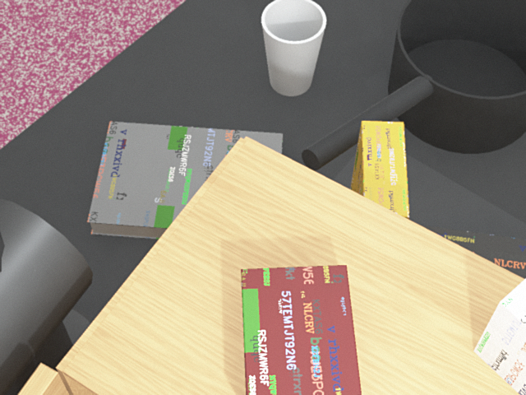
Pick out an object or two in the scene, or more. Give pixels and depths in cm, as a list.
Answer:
- cup (292, 55): 90.4 cm

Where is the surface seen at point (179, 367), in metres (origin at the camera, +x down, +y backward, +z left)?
(0.112, -0.574, 0.055)

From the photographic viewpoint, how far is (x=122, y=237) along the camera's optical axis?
0.871m

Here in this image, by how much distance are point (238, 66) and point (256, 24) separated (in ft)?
0.226

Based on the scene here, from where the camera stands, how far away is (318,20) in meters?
0.920

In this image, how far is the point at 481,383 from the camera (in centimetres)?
57.0

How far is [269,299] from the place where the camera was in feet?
1.874

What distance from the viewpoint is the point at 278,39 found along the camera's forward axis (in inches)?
34.96

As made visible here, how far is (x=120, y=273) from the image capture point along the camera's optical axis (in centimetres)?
84.9

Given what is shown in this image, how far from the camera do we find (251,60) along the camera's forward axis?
1000 millimetres

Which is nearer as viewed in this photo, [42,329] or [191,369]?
[191,369]

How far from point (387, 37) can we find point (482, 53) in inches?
4.37

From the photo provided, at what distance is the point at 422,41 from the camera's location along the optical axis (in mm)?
1003

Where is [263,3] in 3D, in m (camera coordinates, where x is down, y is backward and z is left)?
(-0.234, -1.049, -0.001)

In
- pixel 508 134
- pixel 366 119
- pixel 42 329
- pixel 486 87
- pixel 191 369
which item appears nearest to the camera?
pixel 191 369

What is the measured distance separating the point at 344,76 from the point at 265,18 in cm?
12.8

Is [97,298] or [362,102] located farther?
[362,102]

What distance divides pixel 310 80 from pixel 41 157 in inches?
11.94
